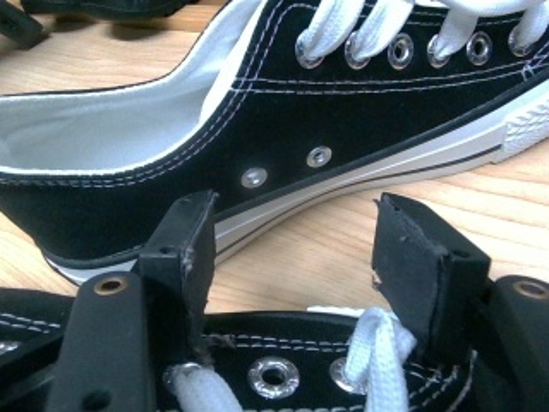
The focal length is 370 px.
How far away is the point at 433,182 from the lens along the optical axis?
0.16 m

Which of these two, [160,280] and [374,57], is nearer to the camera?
[160,280]

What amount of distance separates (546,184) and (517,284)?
0.10 metres

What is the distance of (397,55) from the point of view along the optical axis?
0.379ft

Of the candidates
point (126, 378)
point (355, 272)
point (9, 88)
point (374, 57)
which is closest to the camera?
point (126, 378)

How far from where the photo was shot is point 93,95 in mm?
113

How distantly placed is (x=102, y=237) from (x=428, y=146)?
0.367 ft

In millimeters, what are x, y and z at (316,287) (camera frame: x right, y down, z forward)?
(15, 30, 138)

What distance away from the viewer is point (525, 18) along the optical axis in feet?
0.41

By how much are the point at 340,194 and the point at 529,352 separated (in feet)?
0.35

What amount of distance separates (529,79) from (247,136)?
103 mm

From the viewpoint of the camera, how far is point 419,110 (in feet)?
0.41

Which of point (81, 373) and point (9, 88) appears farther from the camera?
point (9, 88)

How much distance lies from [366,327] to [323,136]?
0.202 feet

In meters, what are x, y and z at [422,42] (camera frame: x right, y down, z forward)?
(0.046, -0.051, 0.118)

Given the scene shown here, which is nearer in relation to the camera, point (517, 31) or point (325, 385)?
point (325, 385)

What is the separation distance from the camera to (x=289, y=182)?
125 millimetres

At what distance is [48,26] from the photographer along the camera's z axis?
0.35 m

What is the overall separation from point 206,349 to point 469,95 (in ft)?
0.39

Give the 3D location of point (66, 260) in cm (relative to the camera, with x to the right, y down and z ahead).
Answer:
(-6.1, 1.6, 10.6)

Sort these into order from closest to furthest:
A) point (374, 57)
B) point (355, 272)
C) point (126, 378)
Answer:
1. point (126, 378)
2. point (374, 57)
3. point (355, 272)

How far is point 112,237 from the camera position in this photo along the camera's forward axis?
97mm

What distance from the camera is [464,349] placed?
2.98 inches
